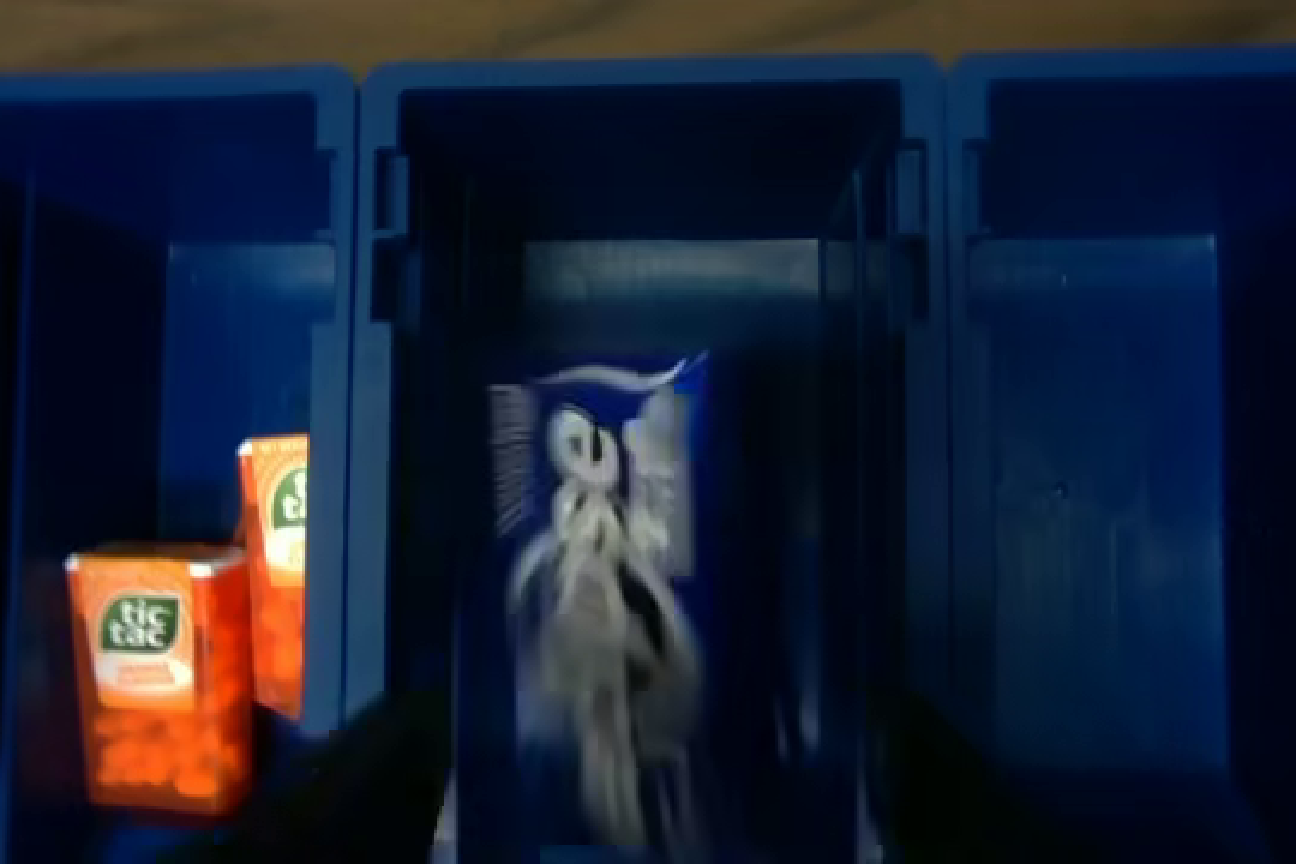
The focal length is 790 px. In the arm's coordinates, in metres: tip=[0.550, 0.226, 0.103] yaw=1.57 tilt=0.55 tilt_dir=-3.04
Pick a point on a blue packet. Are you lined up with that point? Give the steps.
Blue packet: at (598, 603)
Spot straight below the gripper: (690, 608)
Gap right in the picture ≈ -0.018 m
Gap up in the picture ≈ 0.001 m
Picture right, in the arm's axes = (cos(yaw), sin(yaw)) = (cos(1.57), sin(1.57)) = (0.001, 1.000)
Picture up, in the arm's axes = (-sin(yaw), cos(yaw)) = (-1.000, 0.001)
Move = gap right × picture right + gap up × picture up = -0.018 × (0.001, 1.000) + 0.001 × (-1.000, 0.001) = (-0.001, -0.018) m
New position = tip + move = (0.550, 0.226) + (-0.001, -0.018) = (0.549, 0.208) m
Distance to move = √((-0.001)² + (-0.018)²) = 0.018 m
Lined up (within 0.02 m)? 0.018 < 0.02, so yes
